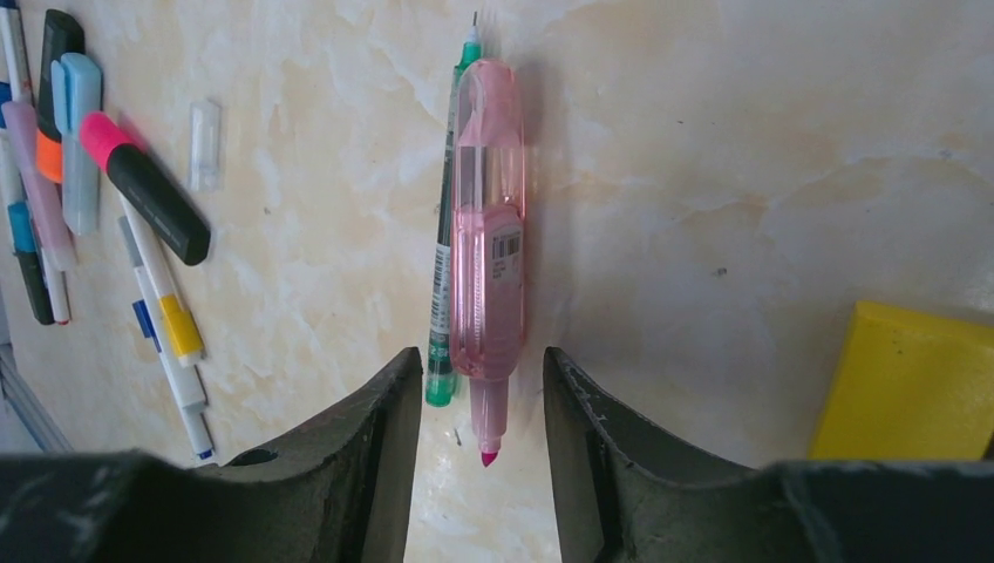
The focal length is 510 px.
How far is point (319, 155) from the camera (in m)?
0.194
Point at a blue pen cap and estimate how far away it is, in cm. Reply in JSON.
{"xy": [19, 216], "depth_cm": 39.1}
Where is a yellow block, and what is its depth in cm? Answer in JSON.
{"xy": [909, 409], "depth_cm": 9.5}
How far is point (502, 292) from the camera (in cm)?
13.9
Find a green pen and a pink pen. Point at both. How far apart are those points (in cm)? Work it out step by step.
Green pen: pixel (436, 386), depth: about 17.5 cm
Pink pen: pixel (488, 188), depth: about 13.3 cm
Offset across the image: about 6.3 cm
Depth offset = 17.5 - 13.3 = 4.2 cm
Straight-line distance = sqrt(offset across the image^2 + depth offset^2) = sqrt(6.3^2 + 4.2^2) = 7.6 cm
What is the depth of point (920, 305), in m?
0.100
